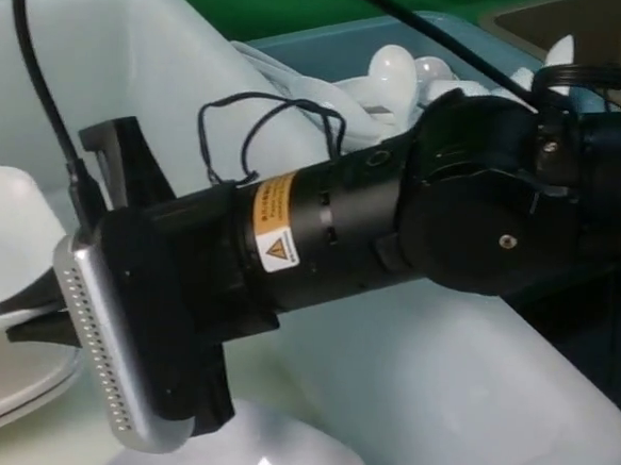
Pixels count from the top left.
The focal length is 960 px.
[request] Depth check: is pixel 237,232 in front of pixel 382,21 from the camera's point of view? Write 1 for yes and 0 for no.
[reply] 1
[request] So how far is pixel 237,232 from pixel 91,425? I need it in centimetres. Just the number.
[reply] 20.6
[request] What distance separates pixel 75,338 from the camera? I need it in centimetres. Just the number.
[reply] 43.4
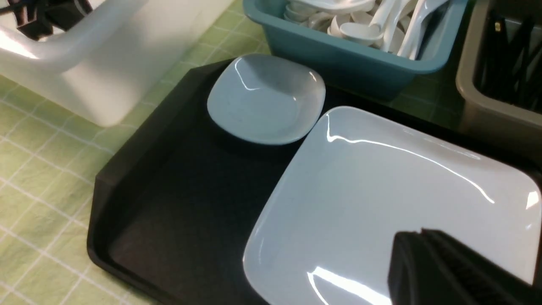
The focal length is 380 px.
[request] Depth check: is the dish at pixel 265,99 in front of pixel 125,204 from the camera's point of view? Write 1 for yes and 0 for no.
[reply] 0
[request] So how far is pixel 216,217 from the plate at pixel 381,190? I need it in centimetres. Just the number.
[reply] 17.4
[request] What distance separates pixel 436,62 from the camera? I need it in centimetres. Just the number.
[reply] 39.2
